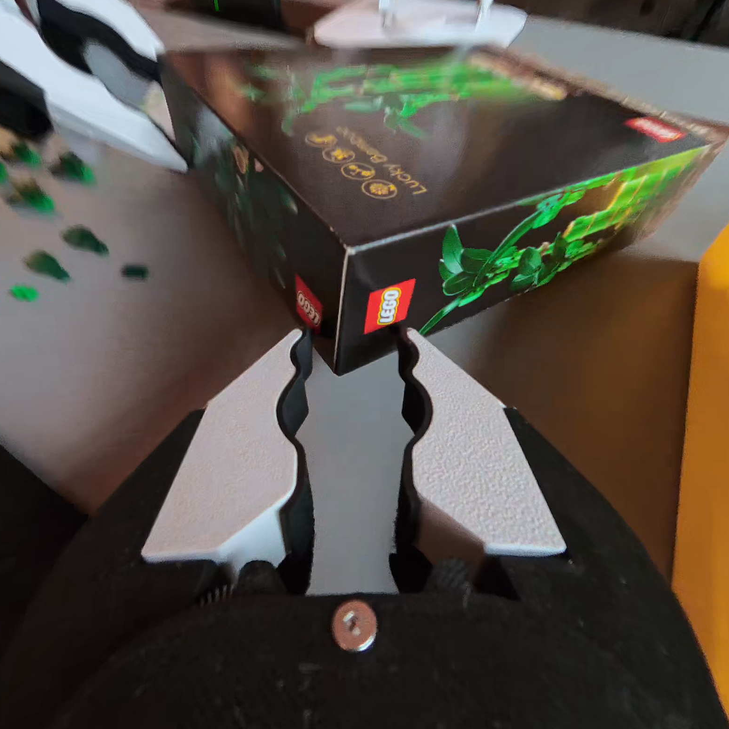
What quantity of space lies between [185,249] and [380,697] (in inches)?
11.95

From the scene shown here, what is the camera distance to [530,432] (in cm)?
8.7

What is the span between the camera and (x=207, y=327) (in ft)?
0.808

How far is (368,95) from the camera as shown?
18.6 cm

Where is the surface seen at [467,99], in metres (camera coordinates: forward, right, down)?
(0.199, 0.054, -0.140)

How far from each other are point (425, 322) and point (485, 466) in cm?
8.8

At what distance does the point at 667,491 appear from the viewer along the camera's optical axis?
186 mm

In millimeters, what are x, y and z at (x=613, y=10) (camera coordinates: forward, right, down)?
(2184, 1436, -2047)

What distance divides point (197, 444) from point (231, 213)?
147mm

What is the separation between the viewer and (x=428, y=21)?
17.64 inches

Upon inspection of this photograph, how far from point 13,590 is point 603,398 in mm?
295

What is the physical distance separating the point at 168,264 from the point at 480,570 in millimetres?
289

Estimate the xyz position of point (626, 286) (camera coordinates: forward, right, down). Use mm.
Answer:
(252, 173, -52)

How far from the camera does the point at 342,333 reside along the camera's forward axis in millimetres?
132

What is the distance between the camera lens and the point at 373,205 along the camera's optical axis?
124 mm

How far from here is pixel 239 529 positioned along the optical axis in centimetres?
6.6

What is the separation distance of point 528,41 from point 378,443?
0.510m

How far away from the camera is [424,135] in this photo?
0.163 m
